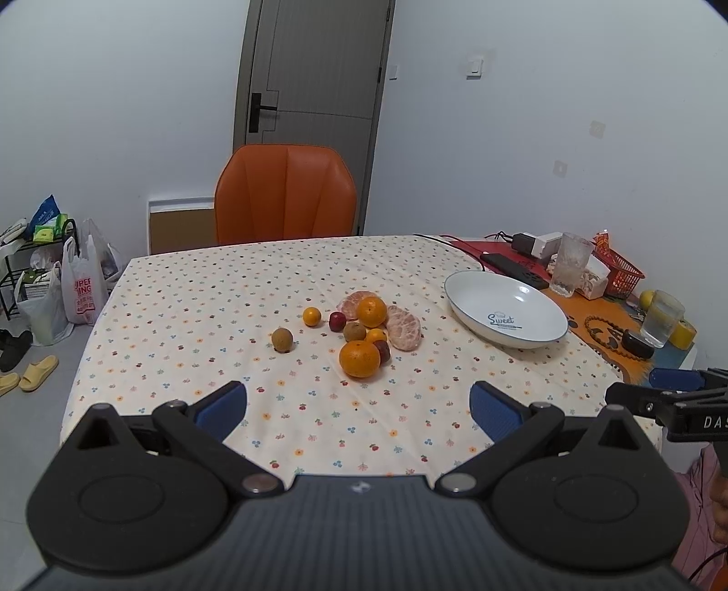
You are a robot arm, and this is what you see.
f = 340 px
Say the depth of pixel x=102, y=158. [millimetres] I'd say 1325 millimetres.
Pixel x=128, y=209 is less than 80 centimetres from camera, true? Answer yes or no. No
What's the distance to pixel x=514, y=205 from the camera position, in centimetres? About 112.8 centimetres from the camera.
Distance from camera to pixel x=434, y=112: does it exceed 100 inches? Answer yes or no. No
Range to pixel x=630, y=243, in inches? Approximately 28.9 inches.
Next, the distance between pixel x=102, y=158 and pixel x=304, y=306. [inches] 70.0 inches
